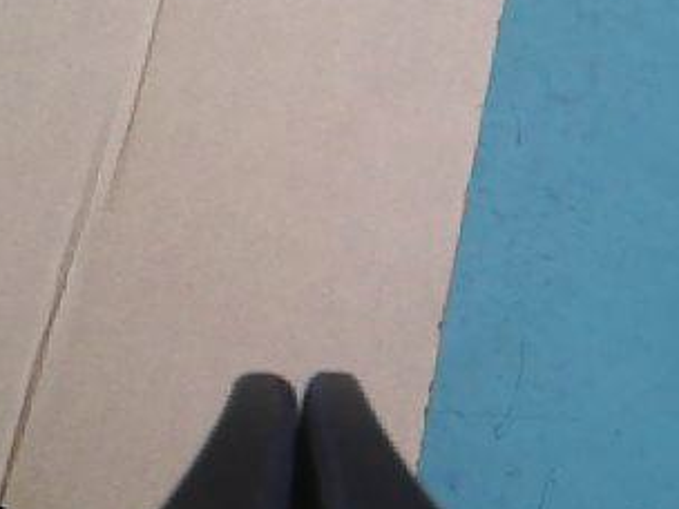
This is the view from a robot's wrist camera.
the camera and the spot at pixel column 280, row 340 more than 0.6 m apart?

No.

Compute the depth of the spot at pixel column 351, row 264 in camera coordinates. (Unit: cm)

25.8 cm.

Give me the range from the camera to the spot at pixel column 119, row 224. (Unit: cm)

25.1 cm.

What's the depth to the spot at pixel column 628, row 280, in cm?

31.1 cm.

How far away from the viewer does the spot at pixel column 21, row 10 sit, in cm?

25.8 cm.

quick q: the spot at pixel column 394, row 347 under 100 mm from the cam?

No.

